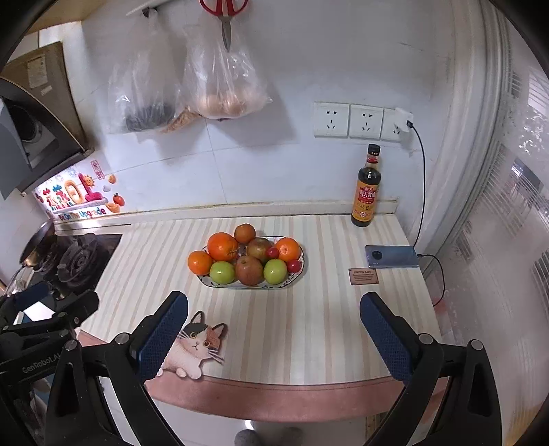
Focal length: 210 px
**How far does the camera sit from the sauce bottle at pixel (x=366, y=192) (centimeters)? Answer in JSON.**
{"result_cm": 51.5}

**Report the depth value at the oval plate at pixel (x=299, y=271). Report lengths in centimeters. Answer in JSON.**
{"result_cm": 48.8}

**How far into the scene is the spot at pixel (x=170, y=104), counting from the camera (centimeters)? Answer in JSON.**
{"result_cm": 36.1}

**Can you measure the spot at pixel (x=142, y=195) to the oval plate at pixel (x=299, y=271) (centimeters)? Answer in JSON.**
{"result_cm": 58.5}

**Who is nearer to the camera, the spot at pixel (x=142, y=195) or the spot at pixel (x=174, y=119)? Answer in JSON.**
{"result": "spot at pixel (x=174, y=119)"}

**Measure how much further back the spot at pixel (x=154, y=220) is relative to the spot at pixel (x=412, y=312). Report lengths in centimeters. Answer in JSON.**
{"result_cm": 31.0}

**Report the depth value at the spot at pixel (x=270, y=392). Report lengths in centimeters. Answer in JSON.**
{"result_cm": 32.2}

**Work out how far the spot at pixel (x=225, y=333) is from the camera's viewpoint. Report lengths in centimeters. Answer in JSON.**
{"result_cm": 41.8}

